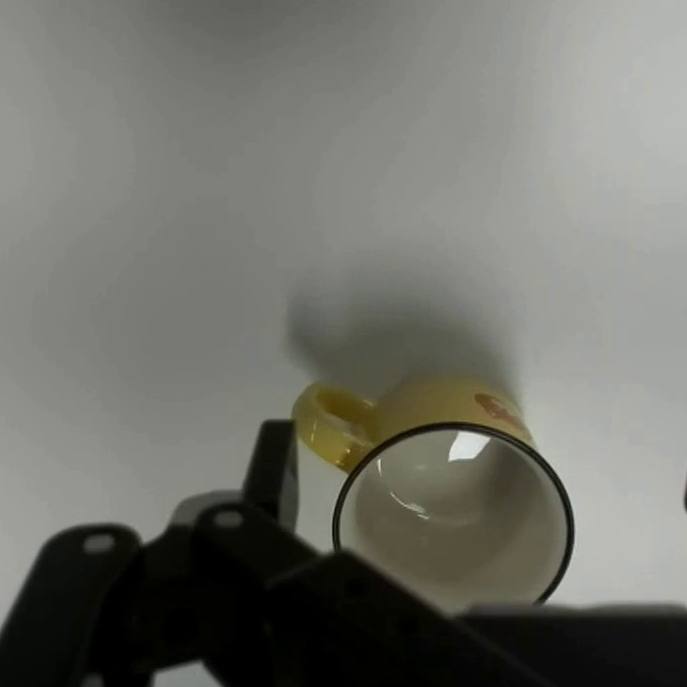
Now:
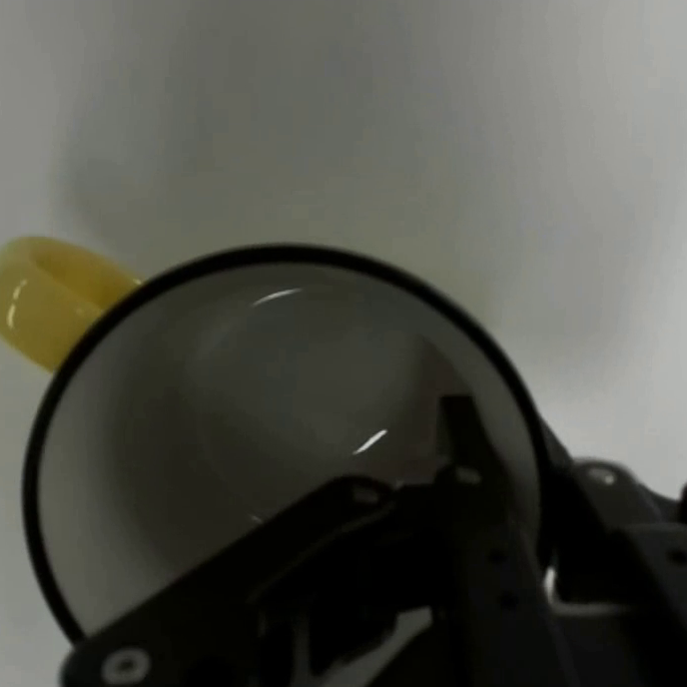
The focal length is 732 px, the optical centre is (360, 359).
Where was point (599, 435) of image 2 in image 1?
[592, 457]
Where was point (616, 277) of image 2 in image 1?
[591, 370]
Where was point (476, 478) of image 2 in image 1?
on the gripper
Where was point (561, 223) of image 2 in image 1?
[556, 345]
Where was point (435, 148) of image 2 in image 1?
[478, 315]
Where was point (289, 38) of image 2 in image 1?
[389, 269]
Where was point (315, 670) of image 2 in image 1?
on the gripper
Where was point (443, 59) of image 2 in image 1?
[477, 268]
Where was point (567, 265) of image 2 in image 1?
[562, 367]
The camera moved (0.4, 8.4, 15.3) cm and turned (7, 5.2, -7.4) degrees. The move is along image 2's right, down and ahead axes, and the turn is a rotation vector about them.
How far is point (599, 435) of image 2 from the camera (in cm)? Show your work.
Match in image 1: (592, 457)
Lens distortion: small
Corrected for the turn = (592, 457) rotated by (-7, -5.2, 7.4) degrees = (506, 572)
Disparity in y = 572 - 435 = 137 px
Pixels from centre = 572 - 359 = 213 px
Depth = (focal length * move down - pixels from centre * move ahead) / disparity = (732 * 8.4 - 213 * 15.3) / 137 = (6148.8 - 3258.9) / 137 = 2889.9 / 137 = 21.1 cm
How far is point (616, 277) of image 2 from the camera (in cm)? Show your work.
Match in image 1: (591, 370)
Lens distortion: small
Corrected for the turn = (591, 370) rotated by (-7, -5.2, 7.4) degrees = (513, 484)
Disparity in y = 484 - 277 = 207 px
Pixels from centre = 484 - 359 = 125 px
Depth = (focal length * move down - pixels from centre * move ahead) / disparity = (732 * 8.4 - 125 * 15.3) / 207 = (6148.8 - 1912.5) / 207 = 4236.3 / 207 = 20.5 cm
